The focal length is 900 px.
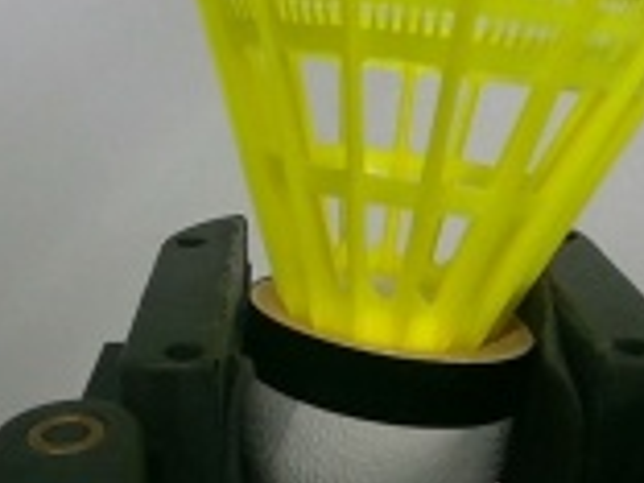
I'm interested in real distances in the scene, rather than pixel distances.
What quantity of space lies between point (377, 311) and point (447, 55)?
1.09 inches

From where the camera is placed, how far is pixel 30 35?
24.3cm

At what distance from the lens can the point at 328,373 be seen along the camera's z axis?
3.45 inches

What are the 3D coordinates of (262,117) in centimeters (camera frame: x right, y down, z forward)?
(-0.6, -1.1, 8.5)

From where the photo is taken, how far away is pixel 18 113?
240 mm

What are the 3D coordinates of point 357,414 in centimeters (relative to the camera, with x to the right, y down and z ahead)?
(0.3, 1.7, 8.7)

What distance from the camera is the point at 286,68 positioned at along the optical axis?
80mm

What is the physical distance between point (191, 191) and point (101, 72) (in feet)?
0.132

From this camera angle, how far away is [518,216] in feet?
0.279

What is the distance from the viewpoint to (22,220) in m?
0.235

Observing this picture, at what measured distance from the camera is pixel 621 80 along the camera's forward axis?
2.96 inches

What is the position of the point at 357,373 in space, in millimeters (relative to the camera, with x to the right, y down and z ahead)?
(3, 13, 87)

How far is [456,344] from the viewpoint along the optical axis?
91mm

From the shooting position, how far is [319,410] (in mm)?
88

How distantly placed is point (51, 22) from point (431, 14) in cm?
19.4

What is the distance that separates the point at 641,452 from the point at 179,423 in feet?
0.137

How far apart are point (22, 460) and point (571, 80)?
54 millimetres

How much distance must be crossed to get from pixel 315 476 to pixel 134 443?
2.3 centimetres
